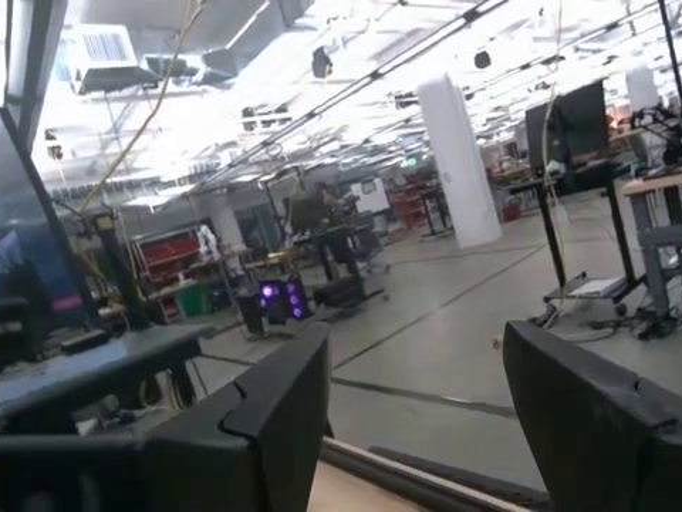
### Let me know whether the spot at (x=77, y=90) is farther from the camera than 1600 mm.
Yes.

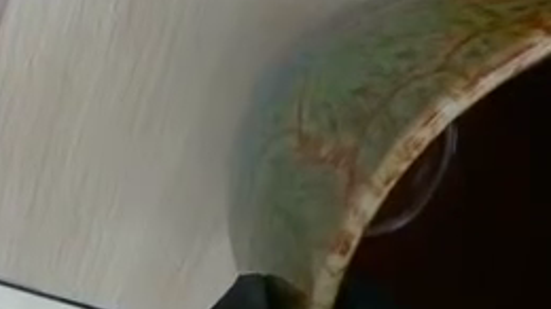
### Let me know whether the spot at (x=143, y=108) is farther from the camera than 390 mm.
No.

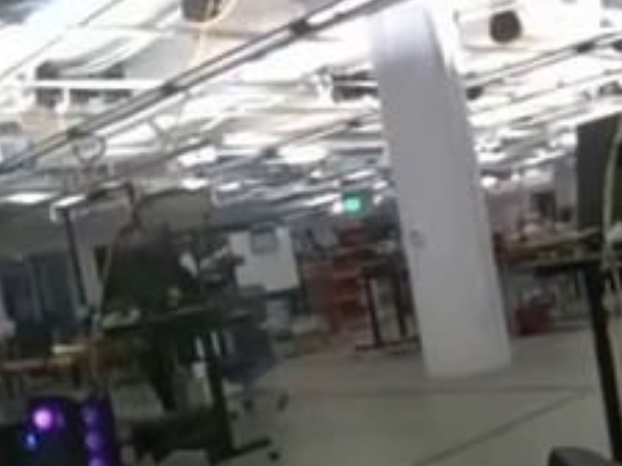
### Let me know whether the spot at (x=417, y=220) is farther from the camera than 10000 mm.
No.

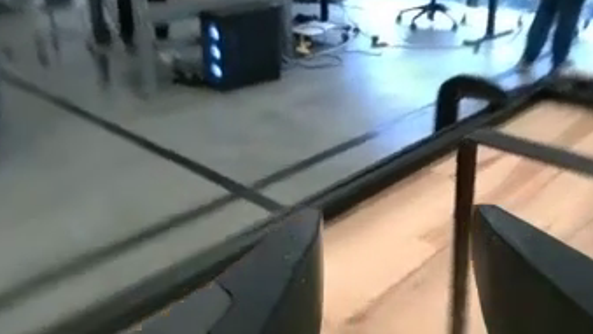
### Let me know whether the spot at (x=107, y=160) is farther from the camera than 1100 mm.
Yes.

